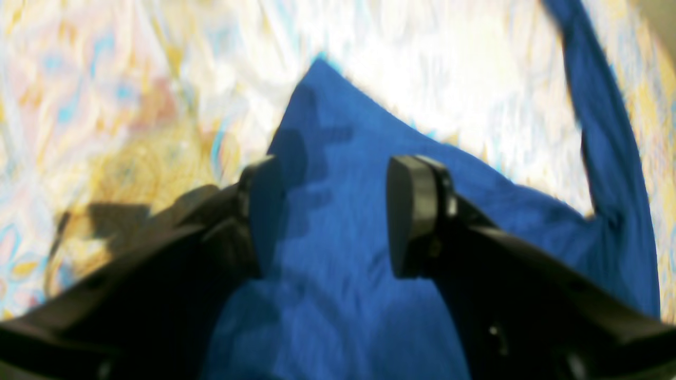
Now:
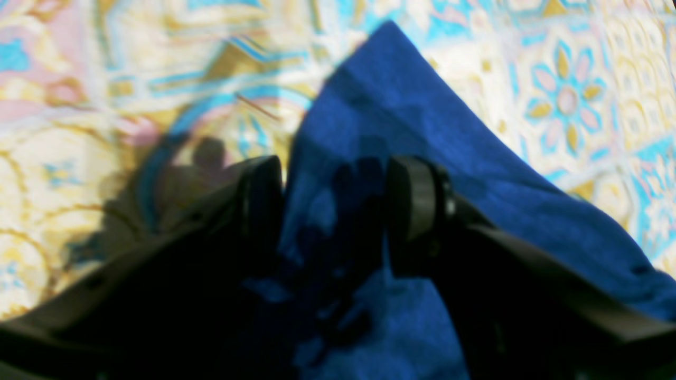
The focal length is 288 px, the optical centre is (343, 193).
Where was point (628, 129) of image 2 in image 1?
[486, 94]
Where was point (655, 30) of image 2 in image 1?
[495, 32]
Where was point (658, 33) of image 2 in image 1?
[497, 34]
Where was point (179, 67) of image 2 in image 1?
[231, 88]
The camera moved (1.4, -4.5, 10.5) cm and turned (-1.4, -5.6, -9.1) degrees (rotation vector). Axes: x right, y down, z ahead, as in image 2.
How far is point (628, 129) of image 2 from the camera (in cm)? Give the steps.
Same point in image 1: (486, 94)
Lens distortion: small
Corrected for the turn = (486, 94) rotated by (1.4, 5.6, 9.1) degrees = (540, 108)
Disparity in x = 540 - 628 = -88 px
Pixels from centre = 540 - 343 = 197 px
Depth = (focal length * move right - pixels from centre * move ahead) / disparity = (288 * 1.4 - 197 * 10.5) / (-88) = (403.2 - 2068.5) / (-88) = -1665.3 / (-88) = 18.9 cm
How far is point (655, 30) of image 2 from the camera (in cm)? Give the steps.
Same point in image 1: (495, 32)
Lens distortion: too large to triangulate
Depth by eye: about 18.8 cm
